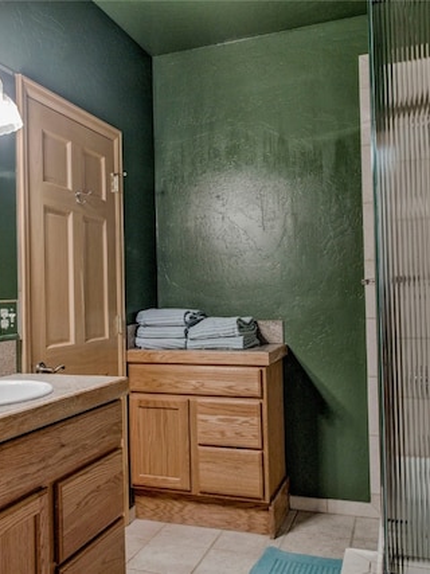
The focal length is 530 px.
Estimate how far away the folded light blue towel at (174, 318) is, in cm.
287.5
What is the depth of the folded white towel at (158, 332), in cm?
282.8
